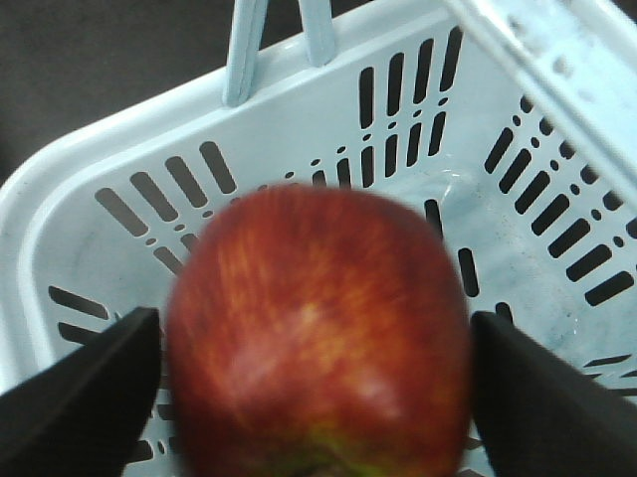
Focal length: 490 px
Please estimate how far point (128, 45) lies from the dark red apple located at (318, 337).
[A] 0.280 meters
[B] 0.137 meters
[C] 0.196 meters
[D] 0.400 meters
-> [D]
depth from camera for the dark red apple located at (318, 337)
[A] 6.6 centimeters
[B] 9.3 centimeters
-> [B]
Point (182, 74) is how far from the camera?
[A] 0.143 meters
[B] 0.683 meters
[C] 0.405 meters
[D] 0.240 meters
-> [C]
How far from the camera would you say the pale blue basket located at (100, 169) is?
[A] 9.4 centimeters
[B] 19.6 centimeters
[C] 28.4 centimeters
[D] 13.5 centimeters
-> [B]
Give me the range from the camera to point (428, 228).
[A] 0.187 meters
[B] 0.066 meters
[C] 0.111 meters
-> [C]
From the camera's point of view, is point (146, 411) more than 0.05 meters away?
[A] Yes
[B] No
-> [A]
